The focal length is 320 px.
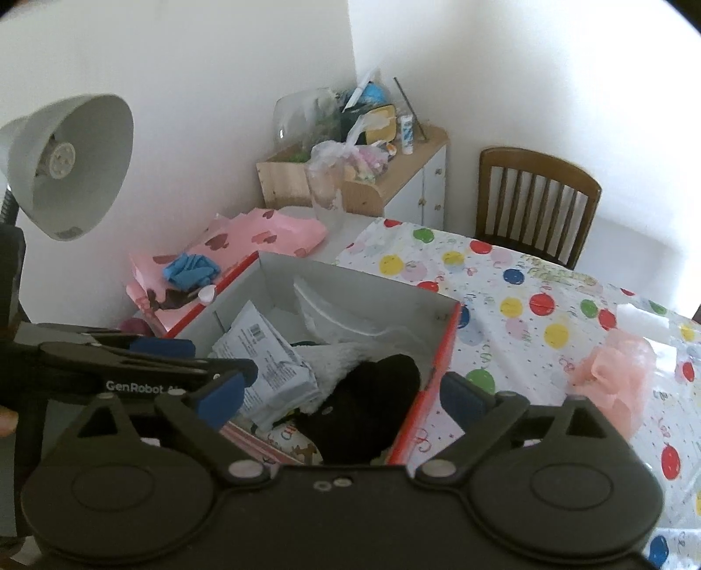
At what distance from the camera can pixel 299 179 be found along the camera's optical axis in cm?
72.2

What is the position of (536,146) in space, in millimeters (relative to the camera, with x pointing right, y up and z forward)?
(658, 521, 886)

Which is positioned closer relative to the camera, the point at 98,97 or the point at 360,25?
the point at 98,97

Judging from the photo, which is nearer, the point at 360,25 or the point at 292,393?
the point at 292,393

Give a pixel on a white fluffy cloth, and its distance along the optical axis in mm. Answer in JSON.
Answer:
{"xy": [345, 359], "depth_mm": 347}

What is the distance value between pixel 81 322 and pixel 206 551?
2.140 feet

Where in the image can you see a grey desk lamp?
(74,162)

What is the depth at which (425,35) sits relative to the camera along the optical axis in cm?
81.3

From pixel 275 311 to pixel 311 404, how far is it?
0.657ft

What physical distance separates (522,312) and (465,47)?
92.4 centimetres

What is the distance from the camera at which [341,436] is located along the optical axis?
0.907 ft

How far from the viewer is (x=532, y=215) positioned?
3.355ft

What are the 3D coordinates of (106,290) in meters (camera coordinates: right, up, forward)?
(-0.462, 0.016, 0.513)

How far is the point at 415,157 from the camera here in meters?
0.88

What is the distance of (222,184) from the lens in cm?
70.6

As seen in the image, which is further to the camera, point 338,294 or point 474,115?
point 474,115

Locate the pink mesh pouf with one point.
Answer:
(614, 373)

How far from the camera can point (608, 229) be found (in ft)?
2.92

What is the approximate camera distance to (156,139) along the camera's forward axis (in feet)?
1.68

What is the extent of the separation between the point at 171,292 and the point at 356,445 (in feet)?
1.44
